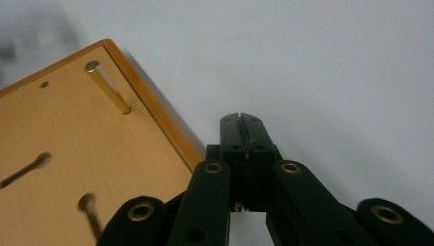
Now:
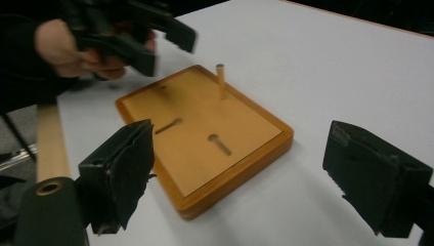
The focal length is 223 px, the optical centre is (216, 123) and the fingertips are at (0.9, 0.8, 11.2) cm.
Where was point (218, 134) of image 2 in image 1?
[97, 195]
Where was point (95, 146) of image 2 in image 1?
out of view
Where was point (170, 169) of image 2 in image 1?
out of view
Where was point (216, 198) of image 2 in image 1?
out of view
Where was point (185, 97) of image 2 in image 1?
[70, 107]
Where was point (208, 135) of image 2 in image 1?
[81, 196]
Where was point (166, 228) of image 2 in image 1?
out of view
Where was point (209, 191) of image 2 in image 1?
out of view
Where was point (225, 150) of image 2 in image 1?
[97, 233]
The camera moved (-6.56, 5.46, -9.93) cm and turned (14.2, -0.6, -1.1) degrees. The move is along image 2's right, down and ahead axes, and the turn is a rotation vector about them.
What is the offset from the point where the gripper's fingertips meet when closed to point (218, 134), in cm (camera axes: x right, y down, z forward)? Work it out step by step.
In image 1: (97, 195)
Lens distortion: small
Without the rotation = (97, 195) rotated by (-14.2, 0.6, 1.1) degrees = (84, 259)
Disparity in x = 84 - 218 = -134 px
Pixels from centre = 84 - 216 = -132 px
Depth = (focal length * move right - pixels from centre * move ahead) / disparity = (223 * (-6.56) - (-132) * (-9.93)) / (-134) = (-1462.88 - 1310.76) / (-134) = -2773.64 / (-134) = 20.7 cm
Right of the camera = (x - centre x) * depth / focal length = (218 - 216) * 20.7 / 223 = 0.2 cm
Down from the camera = (y - centre y) * depth / focal length = (134 - 123) * 20.7 / 223 = 1.0 cm
Offset = (right, down, depth) - fingertips = (0.2, 1.0, 20.7) - (0.9, 0.8, 11.2) = (-0.7, 0.2, 9.5) cm
Would the fingertips close on that exact spot? no
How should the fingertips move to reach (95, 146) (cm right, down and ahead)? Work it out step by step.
In image 1: out of view, so can't triangulate
Depth: about 24.2 cm
Right of the camera = (x - centre x) * depth / focal length = (95 - 216) * 24.2 / 223 = -13.1 cm
Down from the camera = (y - centre y) * depth / focal length = (146 - 123) * 24.2 / 223 = 2.5 cm
Offset = (right, down, depth) - fingertips = (-13.1, 2.5, 24.2) - (0.9, 0.8, 11.2) = (-14.0, 1.7, 13.0) cm
Would the fingertips close on that exact spot? no
